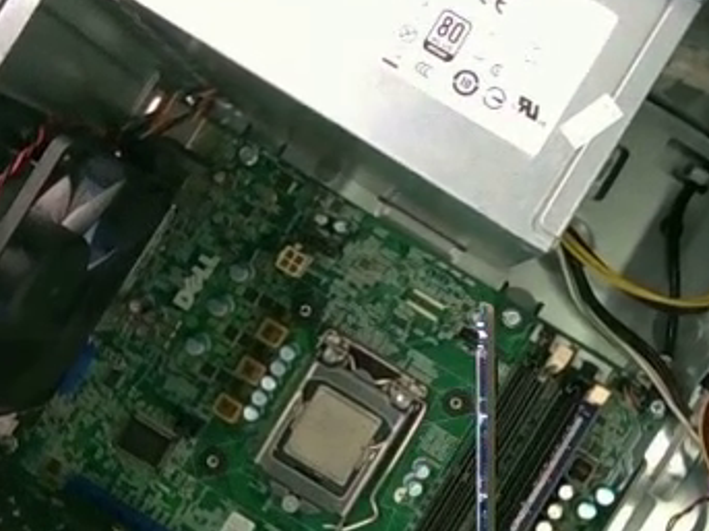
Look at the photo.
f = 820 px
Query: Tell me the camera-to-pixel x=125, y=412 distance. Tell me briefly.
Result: About 35.8 cm.
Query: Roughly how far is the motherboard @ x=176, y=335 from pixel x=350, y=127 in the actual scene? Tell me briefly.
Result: ~17.6 cm
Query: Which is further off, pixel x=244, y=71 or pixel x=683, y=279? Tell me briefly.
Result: Probably pixel x=683, y=279.
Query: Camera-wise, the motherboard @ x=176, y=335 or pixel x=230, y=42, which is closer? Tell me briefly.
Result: The closer one is pixel x=230, y=42.
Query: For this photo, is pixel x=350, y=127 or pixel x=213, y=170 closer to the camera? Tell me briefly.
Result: Pretty sure it's pixel x=350, y=127.
